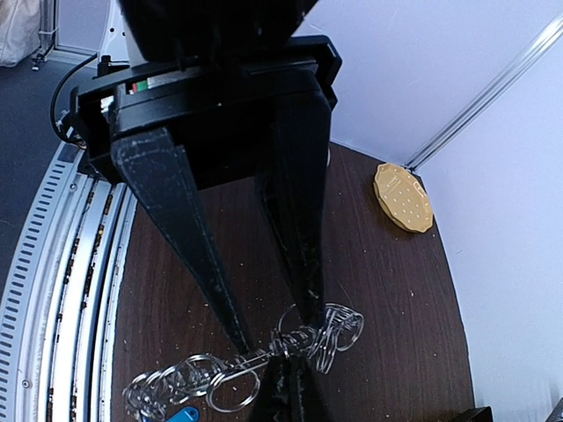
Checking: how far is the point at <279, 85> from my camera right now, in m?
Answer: 0.090 m.
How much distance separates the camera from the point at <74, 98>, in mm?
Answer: 78 mm.
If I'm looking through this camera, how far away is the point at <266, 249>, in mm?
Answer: 459 mm.
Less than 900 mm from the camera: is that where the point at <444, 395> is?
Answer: Yes.
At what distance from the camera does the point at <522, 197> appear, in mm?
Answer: 524 mm.
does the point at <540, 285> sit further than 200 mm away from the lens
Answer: Yes.
